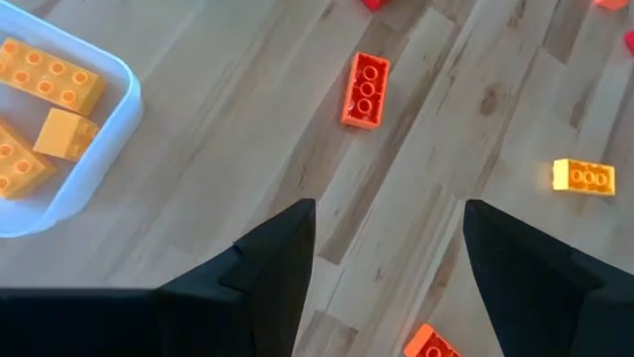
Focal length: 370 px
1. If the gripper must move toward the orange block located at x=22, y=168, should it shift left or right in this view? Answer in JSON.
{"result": "left"}
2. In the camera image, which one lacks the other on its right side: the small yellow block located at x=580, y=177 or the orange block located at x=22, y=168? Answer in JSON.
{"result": "the small yellow block"}
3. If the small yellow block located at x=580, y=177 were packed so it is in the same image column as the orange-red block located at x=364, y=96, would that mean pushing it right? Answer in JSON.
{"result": "no"}
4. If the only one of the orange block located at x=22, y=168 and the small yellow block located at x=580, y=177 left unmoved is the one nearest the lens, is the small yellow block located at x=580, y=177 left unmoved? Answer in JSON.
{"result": "no"}
